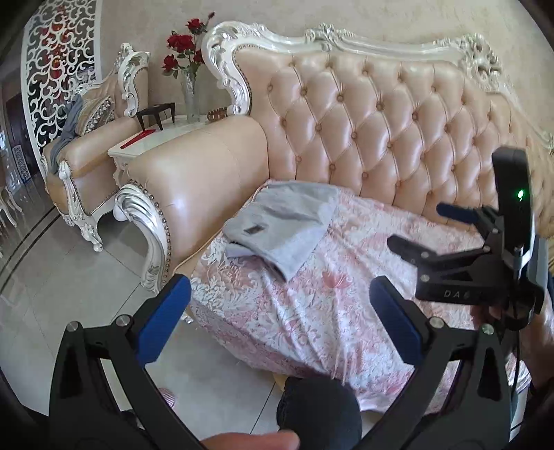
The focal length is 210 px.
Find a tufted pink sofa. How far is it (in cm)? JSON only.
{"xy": [381, 121], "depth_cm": 62.2}
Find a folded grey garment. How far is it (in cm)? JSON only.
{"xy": [280, 225], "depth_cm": 48.5}
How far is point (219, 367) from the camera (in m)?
0.595
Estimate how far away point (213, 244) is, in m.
0.461
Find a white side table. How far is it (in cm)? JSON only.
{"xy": [152, 138], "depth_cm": 85.9}
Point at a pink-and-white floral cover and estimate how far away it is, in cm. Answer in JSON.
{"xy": [311, 305], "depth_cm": 35.5}
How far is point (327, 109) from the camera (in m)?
0.672
